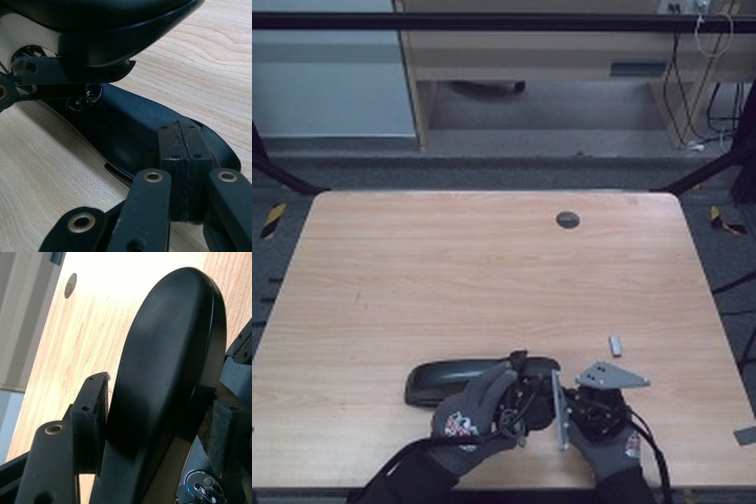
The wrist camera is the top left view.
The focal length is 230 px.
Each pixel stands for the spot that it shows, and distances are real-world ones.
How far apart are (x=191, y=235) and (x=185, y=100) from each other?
0.09 m

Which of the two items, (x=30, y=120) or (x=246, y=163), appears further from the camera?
(x=30, y=120)

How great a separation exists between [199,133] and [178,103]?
8.0 cm

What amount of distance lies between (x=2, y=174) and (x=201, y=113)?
138mm

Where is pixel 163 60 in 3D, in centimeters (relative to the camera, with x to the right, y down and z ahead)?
(3.2, -5.5, 18.9)

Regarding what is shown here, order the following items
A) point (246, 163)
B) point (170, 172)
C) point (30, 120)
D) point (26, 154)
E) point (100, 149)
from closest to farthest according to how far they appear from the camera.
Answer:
point (170, 172), point (246, 163), point (100, 149), point (26, 154), point (30, 120)

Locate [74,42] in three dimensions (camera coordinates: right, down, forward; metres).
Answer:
(-0.015, -0.024, 0.068)

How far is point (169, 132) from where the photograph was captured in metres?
0.08

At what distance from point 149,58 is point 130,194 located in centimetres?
16.5

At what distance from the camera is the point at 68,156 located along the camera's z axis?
15.4 centimetres

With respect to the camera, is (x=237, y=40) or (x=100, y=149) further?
(x=237, y=40)

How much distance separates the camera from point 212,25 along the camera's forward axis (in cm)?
20.0

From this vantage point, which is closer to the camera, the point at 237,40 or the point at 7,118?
the point at 237,40

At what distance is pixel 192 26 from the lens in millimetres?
209

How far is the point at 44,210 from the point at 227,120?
11.9 centimetres

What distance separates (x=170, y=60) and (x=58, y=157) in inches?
4.52

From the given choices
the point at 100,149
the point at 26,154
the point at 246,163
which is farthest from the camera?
the point at 26,154

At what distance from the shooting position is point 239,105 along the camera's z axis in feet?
0.45

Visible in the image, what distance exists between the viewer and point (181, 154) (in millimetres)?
64

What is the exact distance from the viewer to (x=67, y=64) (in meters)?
0.08

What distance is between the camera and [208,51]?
0.586 feet

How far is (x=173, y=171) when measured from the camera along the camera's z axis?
0.06 m

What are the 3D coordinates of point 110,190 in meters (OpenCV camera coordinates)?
(-0.008, 0.036, 0.129)
